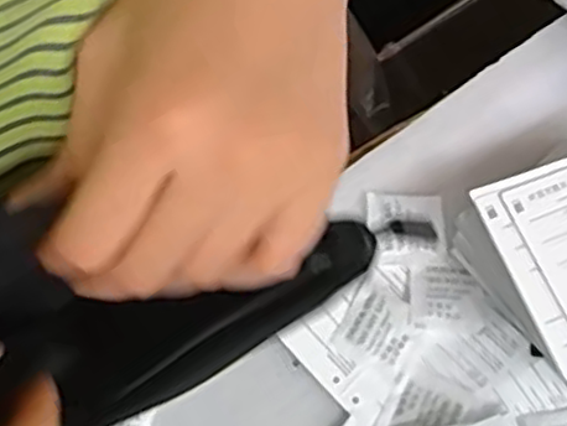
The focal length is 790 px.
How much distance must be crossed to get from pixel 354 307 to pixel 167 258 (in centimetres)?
20.4

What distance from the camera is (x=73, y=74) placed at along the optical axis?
0.773 feet

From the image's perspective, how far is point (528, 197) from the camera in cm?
38.9

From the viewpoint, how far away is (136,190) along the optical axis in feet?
0.67

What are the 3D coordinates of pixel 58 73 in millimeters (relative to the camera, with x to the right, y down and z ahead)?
(-68, -42, 235)

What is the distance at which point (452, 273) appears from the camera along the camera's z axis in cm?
41.7

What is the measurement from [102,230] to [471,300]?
0.25 metres

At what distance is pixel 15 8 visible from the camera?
20.8 cm

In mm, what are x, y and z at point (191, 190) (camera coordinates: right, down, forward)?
(-24, -6, 207)

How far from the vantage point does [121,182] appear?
0.20 m

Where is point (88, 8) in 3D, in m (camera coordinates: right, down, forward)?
(-0.055, -0.058, 0.219)

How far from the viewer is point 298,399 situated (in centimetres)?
39.8

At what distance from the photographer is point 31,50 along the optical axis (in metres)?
0.23

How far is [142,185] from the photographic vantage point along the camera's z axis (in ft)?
0.67
